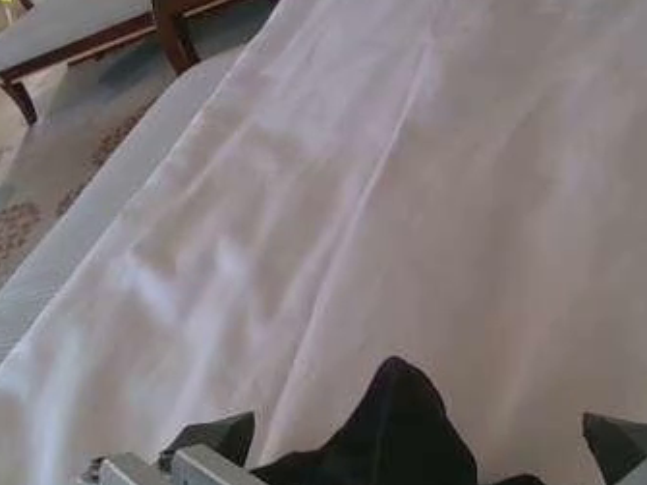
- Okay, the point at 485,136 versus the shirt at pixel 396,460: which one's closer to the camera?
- the shirt at pixel 396,460
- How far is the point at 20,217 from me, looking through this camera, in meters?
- 2.752 m
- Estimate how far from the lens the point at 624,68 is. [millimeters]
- 444 mm
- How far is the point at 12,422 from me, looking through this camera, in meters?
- 0.468 m
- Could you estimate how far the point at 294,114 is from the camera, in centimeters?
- 63.5 cm
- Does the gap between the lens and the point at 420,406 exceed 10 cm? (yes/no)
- yes
